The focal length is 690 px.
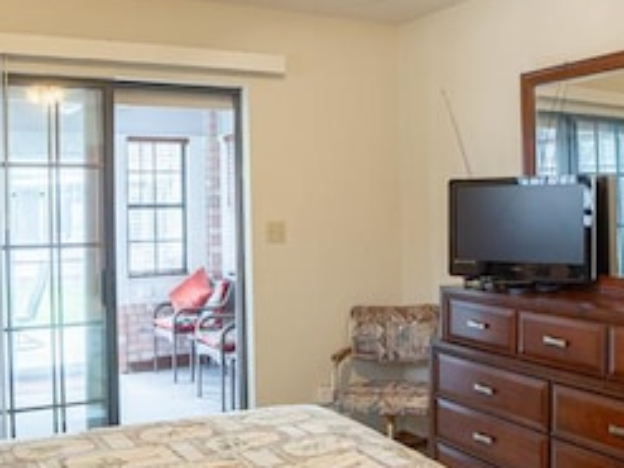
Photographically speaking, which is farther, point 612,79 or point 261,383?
point 261,383

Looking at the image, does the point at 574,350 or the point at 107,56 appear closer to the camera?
the point at 574,350

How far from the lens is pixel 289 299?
3.98 meters

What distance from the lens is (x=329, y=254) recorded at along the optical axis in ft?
13.5

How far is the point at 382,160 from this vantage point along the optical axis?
426 centimetres

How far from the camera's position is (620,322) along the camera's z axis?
2.46 meters

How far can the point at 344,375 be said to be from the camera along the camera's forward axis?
4107 millimetres

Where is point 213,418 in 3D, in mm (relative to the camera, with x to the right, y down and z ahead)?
(-350, 655, 2471)

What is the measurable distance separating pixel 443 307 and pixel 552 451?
0.82 m

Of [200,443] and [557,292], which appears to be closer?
[200,443]

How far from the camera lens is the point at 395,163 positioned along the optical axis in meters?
4.31

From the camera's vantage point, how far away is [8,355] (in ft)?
11.0

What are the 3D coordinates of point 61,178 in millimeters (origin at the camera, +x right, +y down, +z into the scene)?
(-1277, -286, 3535)

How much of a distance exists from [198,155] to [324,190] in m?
2.15

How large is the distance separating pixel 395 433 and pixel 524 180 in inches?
68.7

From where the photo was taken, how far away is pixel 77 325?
359cm

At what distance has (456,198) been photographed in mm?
3415

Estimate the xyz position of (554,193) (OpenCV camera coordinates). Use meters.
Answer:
(1.06, -0.18, 3.01)

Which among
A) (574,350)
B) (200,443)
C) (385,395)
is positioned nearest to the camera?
(200,443)

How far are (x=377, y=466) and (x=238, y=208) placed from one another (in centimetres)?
228

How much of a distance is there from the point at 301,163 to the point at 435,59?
0.99 meters

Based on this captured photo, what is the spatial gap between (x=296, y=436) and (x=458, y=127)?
88.6 inches

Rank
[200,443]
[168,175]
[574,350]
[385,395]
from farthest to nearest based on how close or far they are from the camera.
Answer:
[168,175] → [385,395] → [574,350] → [200,443]
